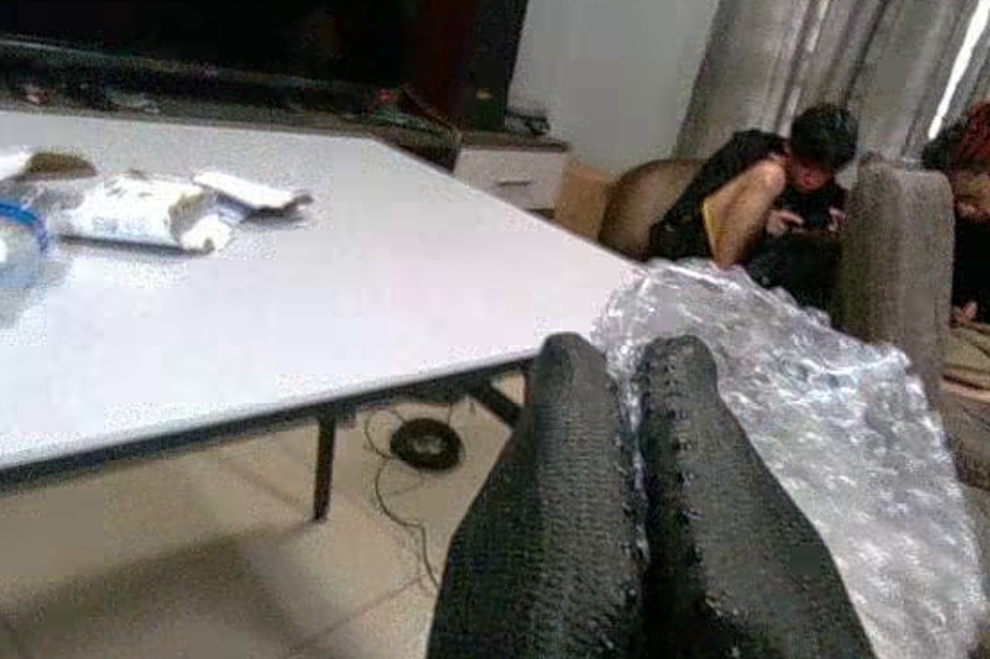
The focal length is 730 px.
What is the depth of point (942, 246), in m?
1.050
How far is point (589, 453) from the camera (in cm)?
6.8
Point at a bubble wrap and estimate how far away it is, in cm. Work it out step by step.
Location: (835, 410)
Opposite edges: (653, 263), (976, 622)
Size in pixels = sqrt((976 - 653)^2 + (622 - 263)^2) = 483 px
True size: about 7.4 cm
Depth = focal length * true size / size in pixels = 730 * 7.4 / 483 = 11.2 cm
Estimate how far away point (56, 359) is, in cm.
38.7
